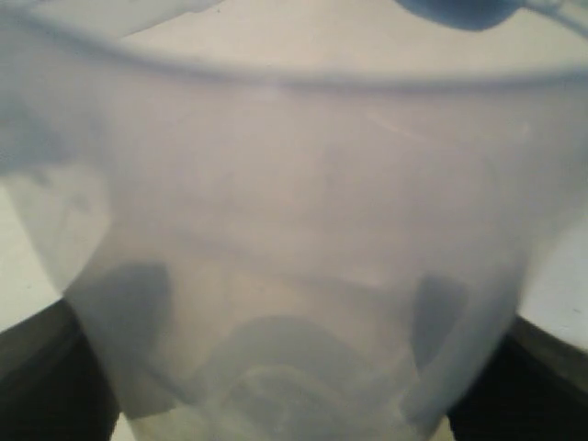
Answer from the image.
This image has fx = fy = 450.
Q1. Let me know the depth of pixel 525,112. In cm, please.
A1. 33 centimetres

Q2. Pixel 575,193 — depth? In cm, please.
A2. 27 centimetres

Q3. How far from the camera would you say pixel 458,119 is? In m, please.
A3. 0.32 metres

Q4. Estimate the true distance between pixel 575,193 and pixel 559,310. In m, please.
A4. 0.10 metres

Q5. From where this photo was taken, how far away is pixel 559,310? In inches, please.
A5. 8 inches

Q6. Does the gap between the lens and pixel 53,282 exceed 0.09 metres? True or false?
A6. true

